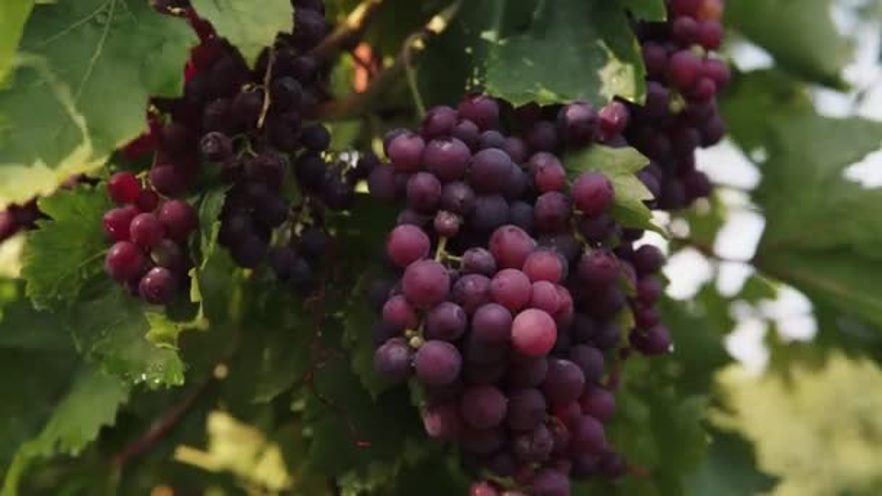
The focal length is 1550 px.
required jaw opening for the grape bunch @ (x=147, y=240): 4 cm
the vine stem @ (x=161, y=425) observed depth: 78 cm
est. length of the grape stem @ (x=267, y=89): 3 cm
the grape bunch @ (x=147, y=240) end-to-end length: 5 cm
